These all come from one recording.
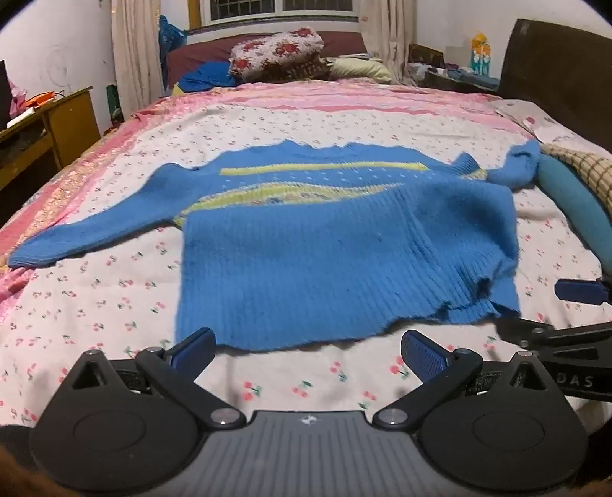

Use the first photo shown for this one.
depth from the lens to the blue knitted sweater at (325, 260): 24 centimetres.
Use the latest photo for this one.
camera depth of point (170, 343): 20 centimetres.
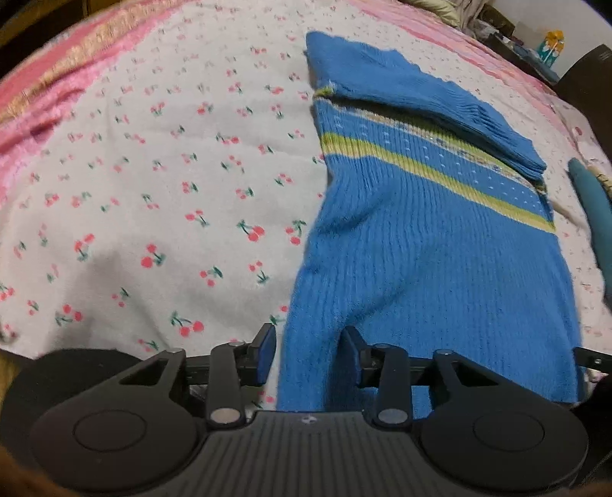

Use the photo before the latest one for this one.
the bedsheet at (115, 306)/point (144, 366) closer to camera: Point (144, 366).
